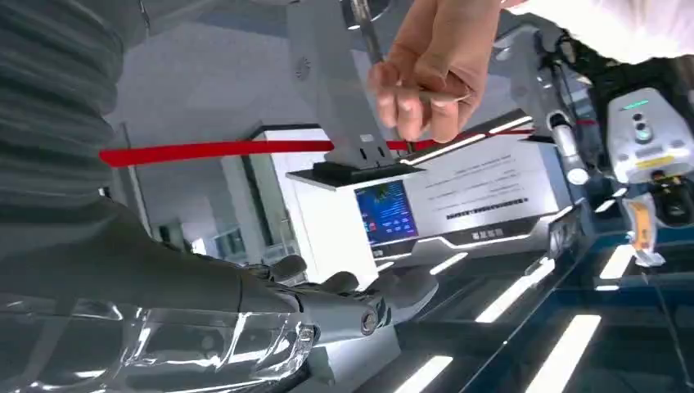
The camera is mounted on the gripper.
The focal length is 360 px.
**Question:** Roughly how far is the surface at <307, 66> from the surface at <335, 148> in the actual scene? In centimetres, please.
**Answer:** I'd say 38.5 cm.

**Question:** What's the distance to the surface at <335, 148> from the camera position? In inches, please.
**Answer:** The surface at <335, 148> sits about 59.2 in away.

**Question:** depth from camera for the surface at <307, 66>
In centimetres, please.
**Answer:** 153.9 cm from the camera.

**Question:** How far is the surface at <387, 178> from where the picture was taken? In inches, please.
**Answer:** I'd estimate 58.4 in.

